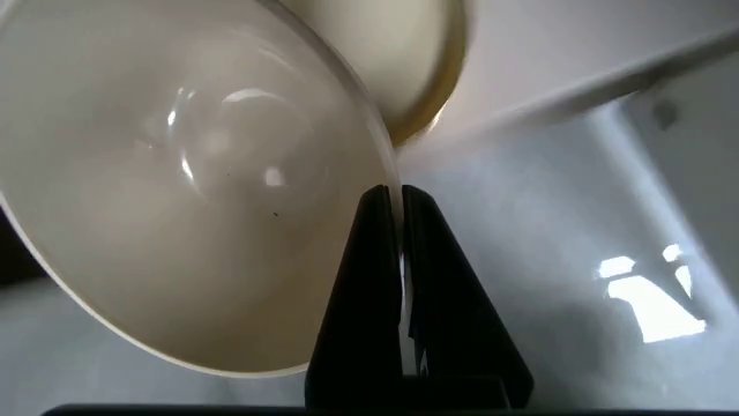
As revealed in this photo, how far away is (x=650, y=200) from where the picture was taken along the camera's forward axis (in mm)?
559

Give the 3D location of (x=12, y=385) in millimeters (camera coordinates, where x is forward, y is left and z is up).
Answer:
(504, 486, -244)

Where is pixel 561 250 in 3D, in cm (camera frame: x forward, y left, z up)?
(60.8, -31.2, -7.2)

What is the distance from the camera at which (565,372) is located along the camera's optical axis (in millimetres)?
636

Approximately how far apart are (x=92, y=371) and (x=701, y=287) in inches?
37.42

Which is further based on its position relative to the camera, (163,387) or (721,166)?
(163,387)

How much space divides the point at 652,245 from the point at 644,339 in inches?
6.04

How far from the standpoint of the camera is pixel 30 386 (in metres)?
0.520

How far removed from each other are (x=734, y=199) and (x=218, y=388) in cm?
87.1

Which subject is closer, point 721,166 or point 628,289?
point 721,166

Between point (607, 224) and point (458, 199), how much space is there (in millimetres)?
231

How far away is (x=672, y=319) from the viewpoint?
0.575 metres

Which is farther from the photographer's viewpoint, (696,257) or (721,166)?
(696,257)

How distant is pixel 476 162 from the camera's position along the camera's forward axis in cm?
63.3

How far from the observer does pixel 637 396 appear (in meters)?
0.610

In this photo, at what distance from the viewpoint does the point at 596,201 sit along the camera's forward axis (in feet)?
1.910

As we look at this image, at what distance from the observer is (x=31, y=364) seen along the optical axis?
52.8cm

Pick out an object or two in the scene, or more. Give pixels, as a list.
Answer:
- bowl (198,173)
